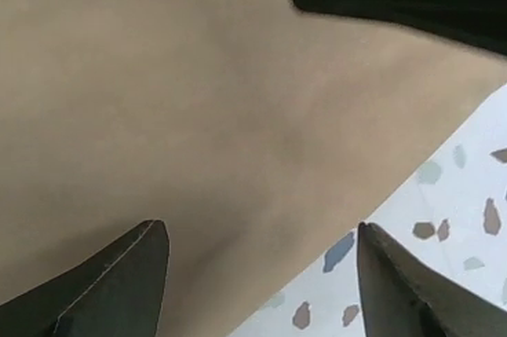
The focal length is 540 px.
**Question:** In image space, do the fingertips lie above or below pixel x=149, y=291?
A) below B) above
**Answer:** B

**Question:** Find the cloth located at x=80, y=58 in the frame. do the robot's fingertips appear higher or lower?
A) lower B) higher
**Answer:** A

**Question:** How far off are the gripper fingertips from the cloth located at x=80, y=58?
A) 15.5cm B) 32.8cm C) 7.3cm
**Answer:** C

